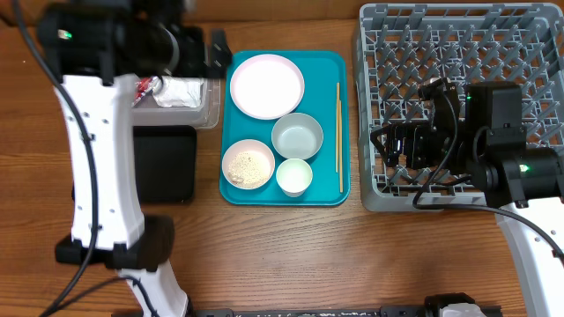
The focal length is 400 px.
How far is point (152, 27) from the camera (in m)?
0.48
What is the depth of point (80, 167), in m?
0.40
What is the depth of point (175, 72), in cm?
53.8
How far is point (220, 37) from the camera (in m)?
0.54
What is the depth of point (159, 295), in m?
0.58
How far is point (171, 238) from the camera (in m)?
0.53
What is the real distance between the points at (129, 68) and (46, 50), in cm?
7.2
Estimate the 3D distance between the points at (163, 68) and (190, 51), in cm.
4.5
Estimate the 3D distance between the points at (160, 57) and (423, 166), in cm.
40.2
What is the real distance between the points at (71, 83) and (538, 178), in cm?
48.7
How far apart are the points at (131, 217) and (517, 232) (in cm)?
41.9
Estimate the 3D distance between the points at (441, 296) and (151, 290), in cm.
49.1
